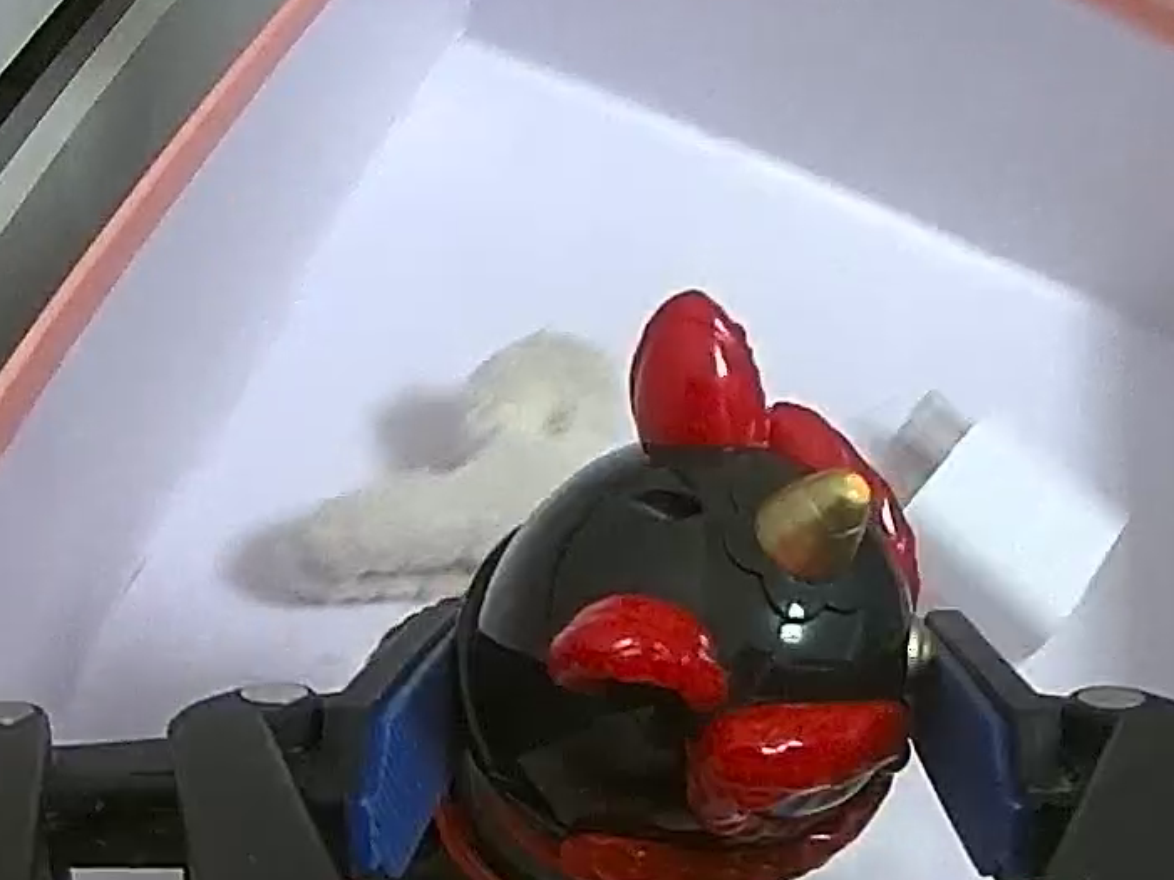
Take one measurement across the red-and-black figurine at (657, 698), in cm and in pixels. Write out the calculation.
Real span ≈ 4.9 cm
Edges: (479, 577), (857, 834)
Span in the image = √((857 - 479)² + (834 - 577)²) = 457 px
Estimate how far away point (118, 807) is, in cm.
9.0
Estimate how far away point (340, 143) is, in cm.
31.2
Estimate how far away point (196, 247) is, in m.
0.223
